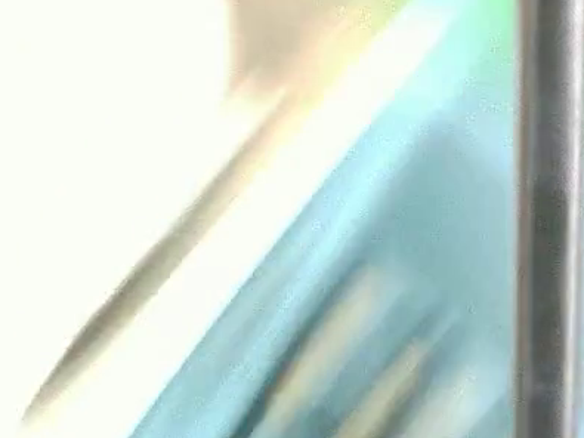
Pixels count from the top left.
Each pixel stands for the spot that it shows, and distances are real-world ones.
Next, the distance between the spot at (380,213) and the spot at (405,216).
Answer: 0.9 cm
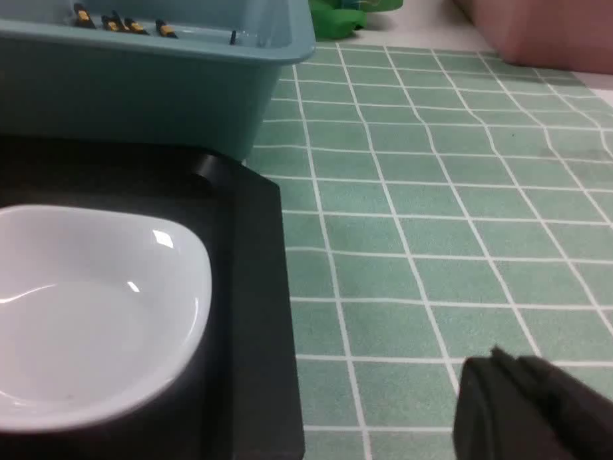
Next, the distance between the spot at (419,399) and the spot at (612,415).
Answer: 19.6 cm
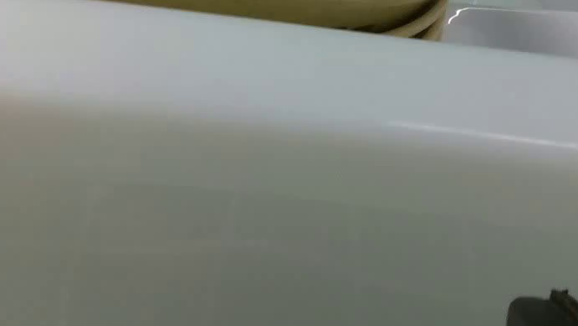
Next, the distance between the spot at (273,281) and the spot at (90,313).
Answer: 4.9 cm
